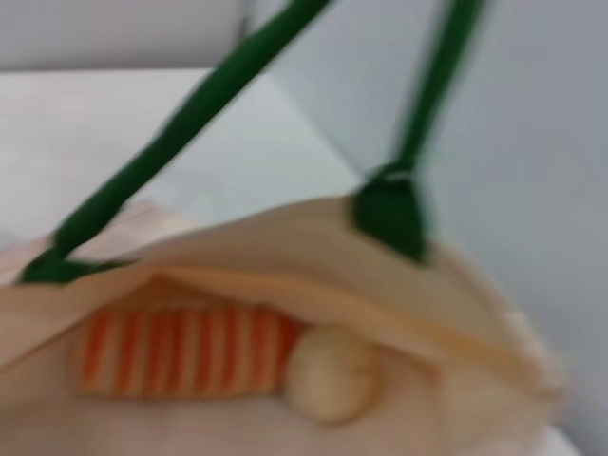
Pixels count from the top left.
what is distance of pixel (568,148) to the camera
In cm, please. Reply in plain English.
Depth: 42.5cm.

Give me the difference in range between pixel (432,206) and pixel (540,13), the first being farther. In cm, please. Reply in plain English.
12.3cm more distance.

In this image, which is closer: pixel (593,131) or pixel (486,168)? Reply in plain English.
Pixel (593,131), I think.

